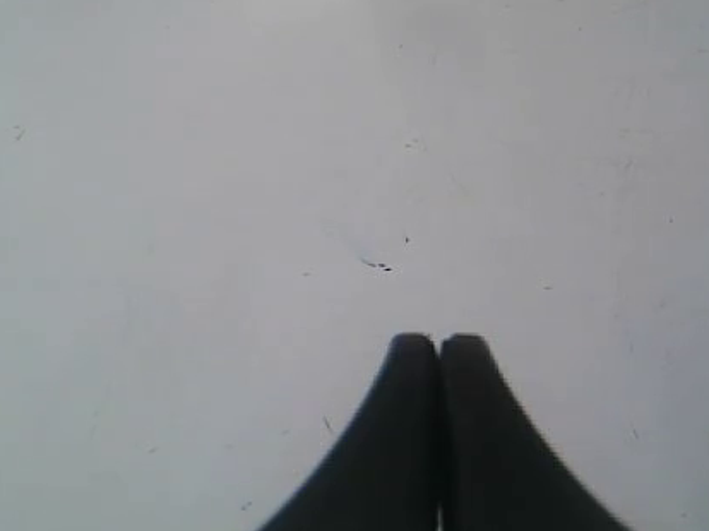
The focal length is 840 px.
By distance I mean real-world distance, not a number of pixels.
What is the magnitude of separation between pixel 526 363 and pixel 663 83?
157mm

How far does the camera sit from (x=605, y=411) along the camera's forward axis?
25.8 centimetres

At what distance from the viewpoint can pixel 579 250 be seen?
303 millimetres

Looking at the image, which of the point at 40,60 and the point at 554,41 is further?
the point at 40,60

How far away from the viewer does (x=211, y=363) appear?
0.321 meters

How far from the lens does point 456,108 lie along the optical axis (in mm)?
385

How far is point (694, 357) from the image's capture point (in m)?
0.261

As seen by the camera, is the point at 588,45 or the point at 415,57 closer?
the point at 588,45

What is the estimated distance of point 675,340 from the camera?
26.7 cm

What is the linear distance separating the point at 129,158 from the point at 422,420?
14.52 inches

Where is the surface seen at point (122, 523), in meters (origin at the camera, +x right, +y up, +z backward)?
(-0.072, -0.080, -0.287)

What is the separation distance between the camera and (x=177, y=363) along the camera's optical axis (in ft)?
1.070

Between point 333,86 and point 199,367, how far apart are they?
172 mm

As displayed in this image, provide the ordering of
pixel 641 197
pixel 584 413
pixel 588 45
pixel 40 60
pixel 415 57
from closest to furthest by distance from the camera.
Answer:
pixel 584 413
pixel 641 197
pixel 588 45
pixel 415 57
pixel 40 60

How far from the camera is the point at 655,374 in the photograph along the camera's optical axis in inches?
10.27

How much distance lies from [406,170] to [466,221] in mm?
47

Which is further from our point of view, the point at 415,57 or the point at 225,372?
the point at 415,57

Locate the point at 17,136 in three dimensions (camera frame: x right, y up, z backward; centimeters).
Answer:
(-18.5, 7.2, -48.1)

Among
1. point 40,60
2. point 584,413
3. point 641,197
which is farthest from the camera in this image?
point 40,60

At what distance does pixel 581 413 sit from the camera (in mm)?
260

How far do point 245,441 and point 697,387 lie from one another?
0.146 metres

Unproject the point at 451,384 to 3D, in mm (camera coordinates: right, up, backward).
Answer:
(11, -14, -101)

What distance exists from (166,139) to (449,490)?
0.370 m
